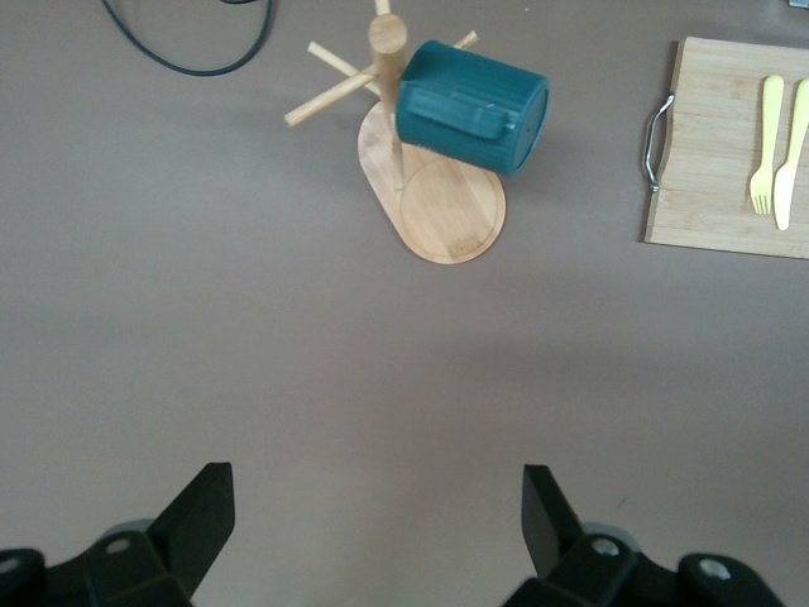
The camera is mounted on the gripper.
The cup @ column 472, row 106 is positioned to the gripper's right.
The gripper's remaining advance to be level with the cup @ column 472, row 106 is 197 mm.
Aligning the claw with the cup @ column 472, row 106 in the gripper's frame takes 55 mm right and 188 mm up.
